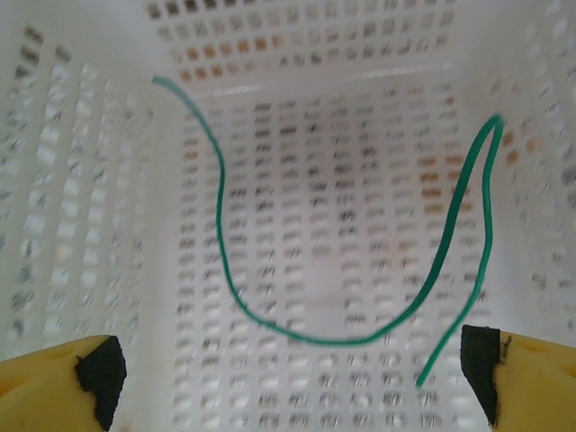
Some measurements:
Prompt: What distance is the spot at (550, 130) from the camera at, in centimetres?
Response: Approximately 15.5 centimetres

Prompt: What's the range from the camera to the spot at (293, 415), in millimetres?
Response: Approximately 179 millimetres

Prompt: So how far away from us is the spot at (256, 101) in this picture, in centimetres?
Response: Approximately 22.7 centimetres

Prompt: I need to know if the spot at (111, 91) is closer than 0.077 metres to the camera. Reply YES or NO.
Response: NO

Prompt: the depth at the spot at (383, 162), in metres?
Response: Approximately 0.207 metres

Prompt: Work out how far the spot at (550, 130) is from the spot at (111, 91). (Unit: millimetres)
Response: Approximately 215 millimetres

